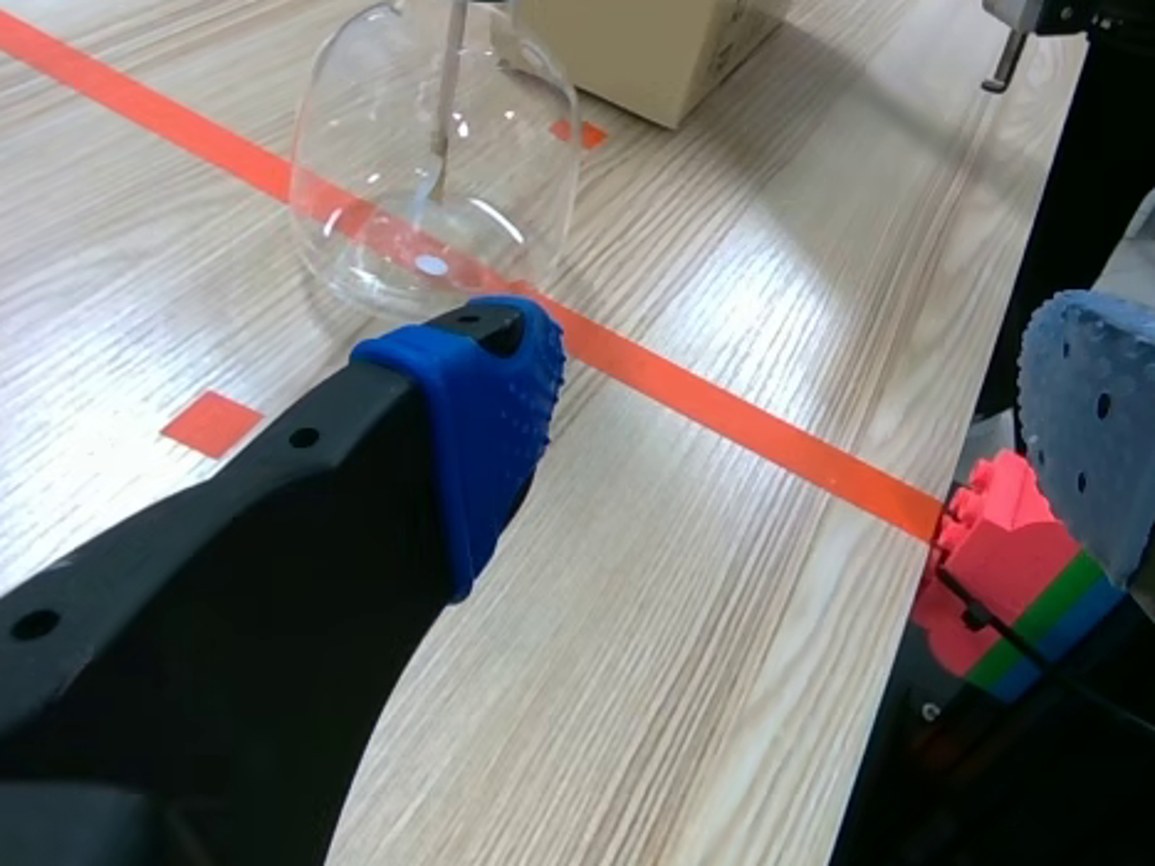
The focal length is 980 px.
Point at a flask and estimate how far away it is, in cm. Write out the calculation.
Location: (431, 120)
Endpoints: (327, 40), (575, 90)
Span in pixels = √((575 - 327)² + (90 - 40)²) = 253 px
True span ≈ 7.7 cm
Depth = focal length × true span / span in pixels = 980 × 7.7 / 253 = 29.8 cm
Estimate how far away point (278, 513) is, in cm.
8.0
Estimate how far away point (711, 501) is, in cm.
31.2
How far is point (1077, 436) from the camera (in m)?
0.12
